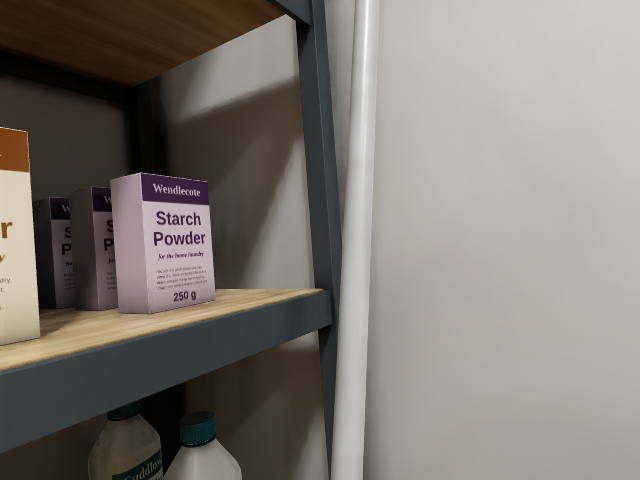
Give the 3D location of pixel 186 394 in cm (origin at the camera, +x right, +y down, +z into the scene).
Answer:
(-25.1, 29.0, 75.3)

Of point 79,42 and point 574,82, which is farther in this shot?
point 79,42

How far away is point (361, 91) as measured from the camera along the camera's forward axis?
0.35 meters

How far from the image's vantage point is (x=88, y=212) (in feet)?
1.48

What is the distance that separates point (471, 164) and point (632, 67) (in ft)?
0.54

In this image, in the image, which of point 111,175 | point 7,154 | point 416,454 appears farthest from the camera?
point 111,175

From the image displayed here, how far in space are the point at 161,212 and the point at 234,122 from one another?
0.30 m

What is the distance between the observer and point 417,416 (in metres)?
0.51

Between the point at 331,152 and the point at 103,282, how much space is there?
31.3cm

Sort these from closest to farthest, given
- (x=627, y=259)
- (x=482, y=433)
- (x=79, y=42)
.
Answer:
(x=627, y=259) → (x=482, y=433) → (x=79, y=42)

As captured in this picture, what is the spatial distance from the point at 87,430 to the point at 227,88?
60.5 centimetres

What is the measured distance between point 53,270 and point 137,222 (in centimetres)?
18.7

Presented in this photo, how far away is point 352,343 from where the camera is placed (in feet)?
0.99

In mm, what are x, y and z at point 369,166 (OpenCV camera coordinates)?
(41, -61, 335)

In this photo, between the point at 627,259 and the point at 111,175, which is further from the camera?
the point at 111,175

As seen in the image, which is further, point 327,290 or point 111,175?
point 111,175

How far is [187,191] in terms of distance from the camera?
17.48 inches

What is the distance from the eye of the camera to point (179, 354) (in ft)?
1.04

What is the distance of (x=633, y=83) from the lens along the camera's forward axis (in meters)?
0.38

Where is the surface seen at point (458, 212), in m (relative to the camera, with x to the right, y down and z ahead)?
(0.163, -0.032, 0.472)

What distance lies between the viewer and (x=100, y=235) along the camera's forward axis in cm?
45.3

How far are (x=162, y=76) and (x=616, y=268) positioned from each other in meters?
0.78

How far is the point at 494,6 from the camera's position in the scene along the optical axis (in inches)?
17.50
